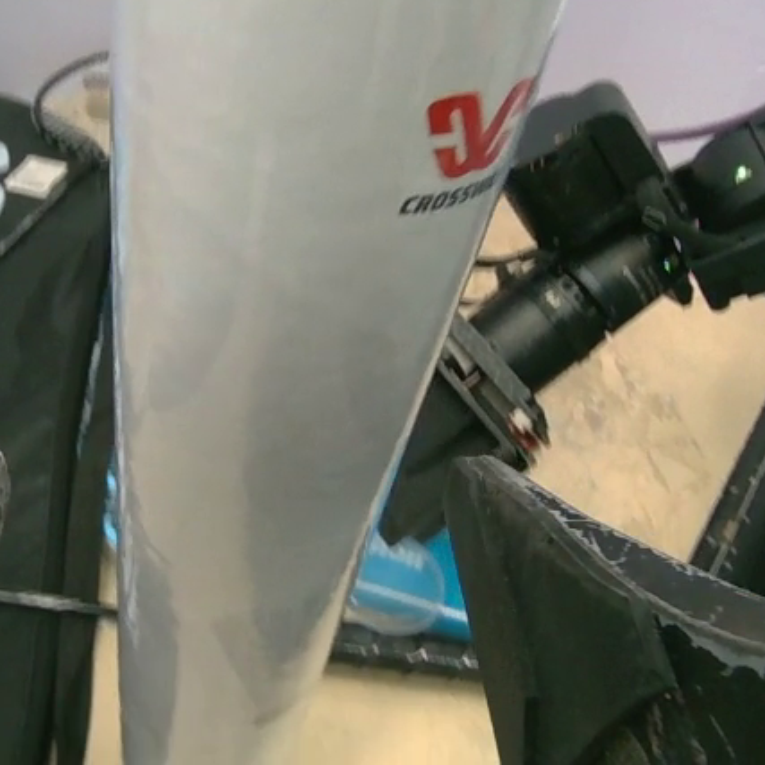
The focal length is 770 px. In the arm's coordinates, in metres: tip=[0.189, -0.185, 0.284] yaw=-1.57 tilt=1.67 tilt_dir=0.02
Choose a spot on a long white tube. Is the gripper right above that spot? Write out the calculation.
Long white tube: pixel (332, 29)
Spot straight below the gripper: (243, 472)
Gap right in the picture ≈ 0.002 m
Gap up in the picture ≈ -0.004 m
Picture right, in the arm's axes = (cos(yaw), sin(yaw)) = (cos(-1.57), sin(-1.57)) = (0.001, -1.000)
Picture up, in the arm's axes = (-sin(yaw), cos(yaw)) = (1.000, 0.001)
Move = gap right × picture right + gap up × picture up = 0.002 × (0.001, -1.000) + (-0.004) × (1.000, 0.001) = (-0.004, -0.002) m
Target = tip + move = (0.189, -0.185) + (-0.004, -0.002) = (0.185, -0.187) m
Length of the move = √((-0.004)² + (-0.002)²) = 0.004 m
Lined up (within 0.02 m)? 0.004 < 0.02, so yes
